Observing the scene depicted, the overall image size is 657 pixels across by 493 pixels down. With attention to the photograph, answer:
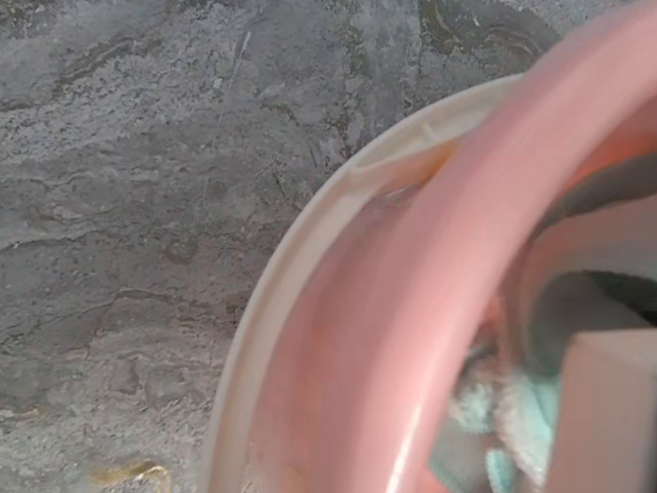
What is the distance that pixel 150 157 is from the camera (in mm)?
257

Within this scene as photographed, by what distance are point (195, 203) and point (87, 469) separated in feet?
0.354

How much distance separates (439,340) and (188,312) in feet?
0.626

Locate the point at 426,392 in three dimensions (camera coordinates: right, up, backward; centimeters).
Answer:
(1.3, -1.7, -7.4)

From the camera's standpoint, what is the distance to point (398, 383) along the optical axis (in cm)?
7.4

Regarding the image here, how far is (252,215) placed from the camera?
10.41 inches

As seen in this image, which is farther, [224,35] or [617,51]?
[224,35]

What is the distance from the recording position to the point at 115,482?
23.5 cm

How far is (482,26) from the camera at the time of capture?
31.1cm

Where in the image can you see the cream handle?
(249, 403)

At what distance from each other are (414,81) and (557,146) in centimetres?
22.3

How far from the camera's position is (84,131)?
0.251 meters

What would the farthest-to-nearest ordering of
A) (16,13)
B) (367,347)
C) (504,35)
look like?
(504,35) > (16,13) > (367,347)

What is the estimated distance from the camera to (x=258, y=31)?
278mm

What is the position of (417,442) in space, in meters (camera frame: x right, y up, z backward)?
(0.011, -0.023, -0.074)

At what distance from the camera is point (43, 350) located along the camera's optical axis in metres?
0.236

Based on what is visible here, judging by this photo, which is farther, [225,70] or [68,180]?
[225,70]
